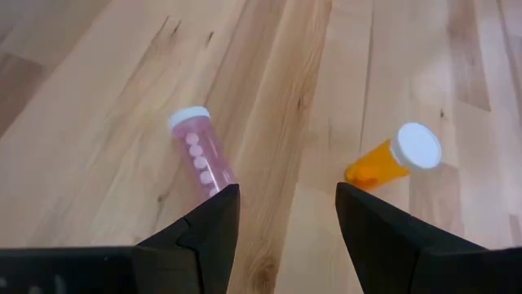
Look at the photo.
Input: is the pink bottle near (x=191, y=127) on the gripper's right side
[a] Yes
[b] No
Output: [b] No
Input: is the white cap near (x=416, y=148) on the gripper's right side
[a] Yes
[b] No
Output: [a] Yes
Input: vertical distance from gripper axis to the white cap near (x=416, y=148) (gripper frame)?
Output: up: 0.4 inches
Input: Along the approach direction, how far must the gripper still advance to reach the pink bottle?
[a] 2.6 inches
[b] 5.3 inches
[c] 22.5 inches
[d] 10.9 inches
Output: [a] 2.6 inches
Input: In this picture, how far from the camera is the white cap near (x=416, y=148)?
[a] 5.4 inches
[b] 2.3 inches
[c] 3.5 inches
[d] 1.5 inches
Output: [a] 5.4 inches
